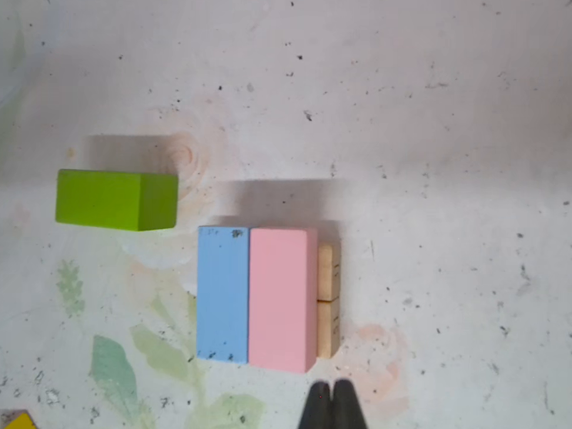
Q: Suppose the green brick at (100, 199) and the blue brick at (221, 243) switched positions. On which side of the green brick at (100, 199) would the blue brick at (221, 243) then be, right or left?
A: Left
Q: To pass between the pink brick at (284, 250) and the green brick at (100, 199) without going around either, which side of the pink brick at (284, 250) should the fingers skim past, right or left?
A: Left
